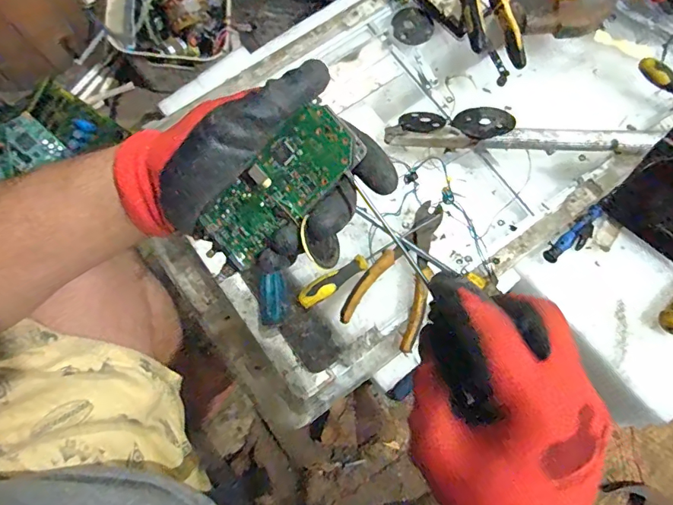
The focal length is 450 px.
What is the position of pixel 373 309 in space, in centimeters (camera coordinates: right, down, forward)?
(4.2, 6.4, 50.5)

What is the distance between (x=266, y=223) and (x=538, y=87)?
54.6cm

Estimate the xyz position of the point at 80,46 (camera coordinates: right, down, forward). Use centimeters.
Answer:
(-50.9, -41.3, 93.4)

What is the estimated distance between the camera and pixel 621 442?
70.2 centimetres

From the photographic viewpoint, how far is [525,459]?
0.599ft

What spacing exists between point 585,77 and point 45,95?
0.93 meters

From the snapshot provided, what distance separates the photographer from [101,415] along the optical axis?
0.39m

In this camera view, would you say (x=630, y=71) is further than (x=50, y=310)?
Yes

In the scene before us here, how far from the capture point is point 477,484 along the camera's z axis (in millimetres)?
193

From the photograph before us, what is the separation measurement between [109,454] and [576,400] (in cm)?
39.2

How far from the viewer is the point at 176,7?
0.82 m

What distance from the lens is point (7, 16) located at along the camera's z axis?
2.632 feet

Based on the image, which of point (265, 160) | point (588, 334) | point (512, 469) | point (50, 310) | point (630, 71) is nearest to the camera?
point (512, 469)

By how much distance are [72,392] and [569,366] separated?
37.6 cm

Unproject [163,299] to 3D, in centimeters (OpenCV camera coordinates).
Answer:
(-17.9, 4.9, 47.9)

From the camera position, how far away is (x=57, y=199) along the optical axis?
283mm

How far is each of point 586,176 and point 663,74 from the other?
0.16 meters

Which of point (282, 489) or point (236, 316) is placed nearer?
point (236, 316)

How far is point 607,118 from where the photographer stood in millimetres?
593

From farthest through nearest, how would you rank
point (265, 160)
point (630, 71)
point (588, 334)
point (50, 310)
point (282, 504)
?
point (282, 504) > point (630, 71) > point (588, 334) > point (50, 310) > point (265, 160)

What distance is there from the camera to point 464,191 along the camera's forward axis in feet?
1.74

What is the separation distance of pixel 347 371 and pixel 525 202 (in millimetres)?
291

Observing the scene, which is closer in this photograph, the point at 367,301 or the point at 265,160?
the point at 265,160
